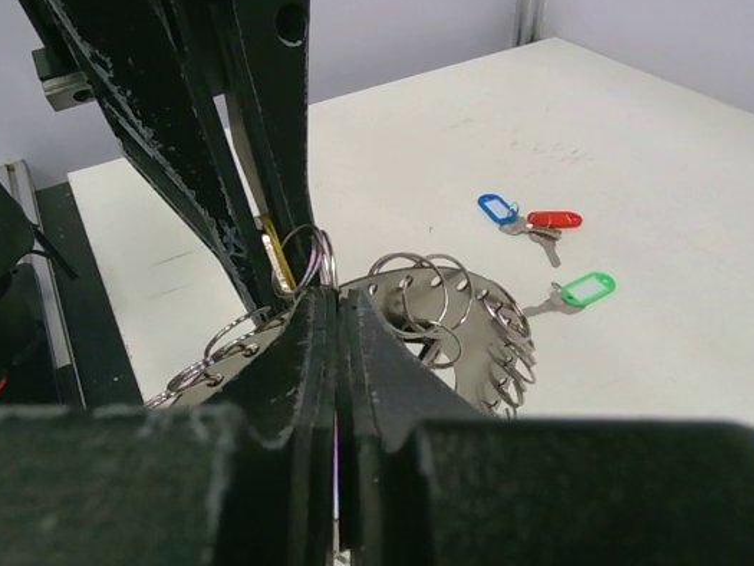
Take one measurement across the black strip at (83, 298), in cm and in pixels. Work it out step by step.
Physical span ≈ 3.7 cm
Edges: (60, 305), (106, 292)
Apparent span = sqrt((106 - 60)^2 + (305 - 292)^2) = 48 px
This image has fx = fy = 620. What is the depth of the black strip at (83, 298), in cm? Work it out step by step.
Distance from the camera = focal length * physical span / apparent span = 620 * 3.7 / 48 = 47.8 cm
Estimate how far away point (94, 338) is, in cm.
47.4
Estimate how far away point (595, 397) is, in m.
0.399
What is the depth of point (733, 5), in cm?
67.7
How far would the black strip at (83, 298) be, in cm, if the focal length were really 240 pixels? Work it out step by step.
Distance from the camera = focal length * physical span / apparent span = 240 * 3.7 / 48 = 18.5 cm
